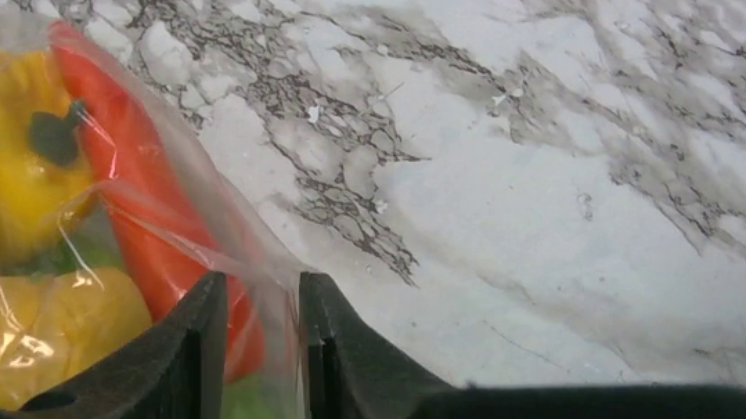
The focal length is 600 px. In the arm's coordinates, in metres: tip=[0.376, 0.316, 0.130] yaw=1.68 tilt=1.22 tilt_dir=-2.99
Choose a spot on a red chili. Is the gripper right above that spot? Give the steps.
Red chili: pixel (151, 212)
Spot straight below the gripper: (305, 341)
Offset right in the image ≈ -0.043 m
Offset up in the image ≈ 0.032 m
Image right, in the arm's axes = (cos(yaw), sin(yaw)) = (cos(1.68), sin(1.68)) = (-0.109, 0.994)
Image up, in the arm's axes = (-sin(yaw), cos(yaw)) = (-0.994, -0.109)
Move = offset right × image right + offset up × image up = -0.043 × (-0.109, 0.994) + 0.032 × (-0.994, -0.109) = (-0.027, -0.046) m
Target = tip + move = (0.376, 0.316) + (-0.027, -0.046) = (0.349, 0.270) m
Length of the move = √((-0.027)² + (-0.046)²) = 0.053 m
Lined up (within 0.02 m)? 0.053 ≥ 0.02, so no
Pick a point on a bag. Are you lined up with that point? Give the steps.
Bag: pixel (32, 212)
Spot straight below the gripper: (305, 341)
Offset right in the image ≈ -0.078 m
Offset up in the image ≈ 0.030 m
Image right, in the arm's axes = (cos(yaw), sin(yaw)) = (cos(1.68), sin(1.68)) = (-0.109, 0.994)
Image up, in the arm's axes = (-sin(yaw), cos(yaw)) = (-0.994, -0.109)
Move = offset right × image right + offset up × image up = -0.078 × (-0.109, 0.994) + 0.030 × (-0.994, -0.109) = (-0.021, -0.081) m
Target = tip + move = (0.376, 0.316) + (-0.021, -0.081) = (0.355, 0.235) m
Length of the move = √((-0.021)² + (-0.081)²) = 0.084 m
Lined up (within 0.02 m)? 0.084 ≥ 0.02, so no
